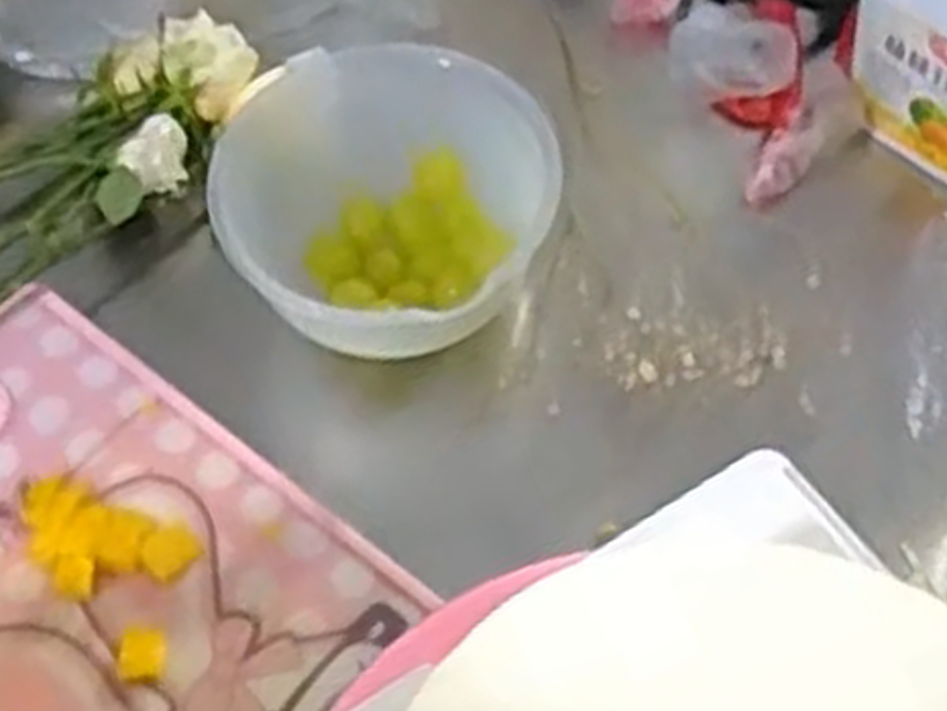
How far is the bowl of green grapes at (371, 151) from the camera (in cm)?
72.4
